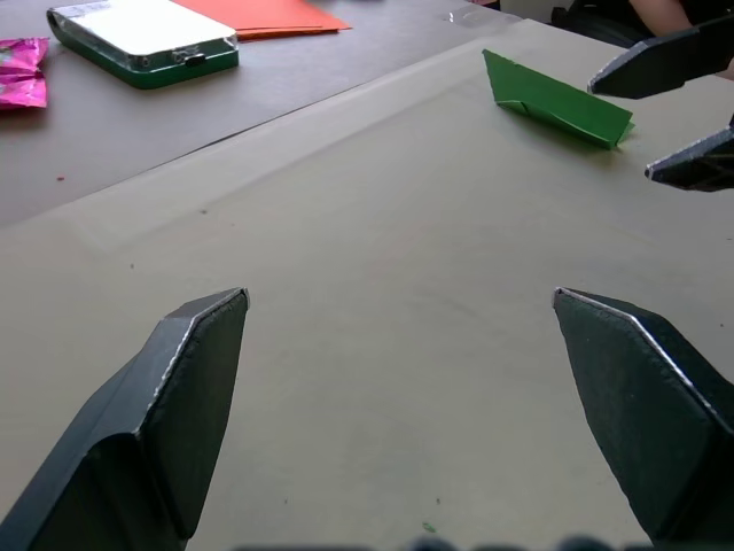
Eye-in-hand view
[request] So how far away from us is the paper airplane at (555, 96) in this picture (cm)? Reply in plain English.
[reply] Looking through the camera, the paper airplane at (555, 96) is about 35.7 centimetres away.
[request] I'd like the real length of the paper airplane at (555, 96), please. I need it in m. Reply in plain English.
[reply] From one end to the other, the paper airplane at (555, 96) is roughly 0.123 metres.
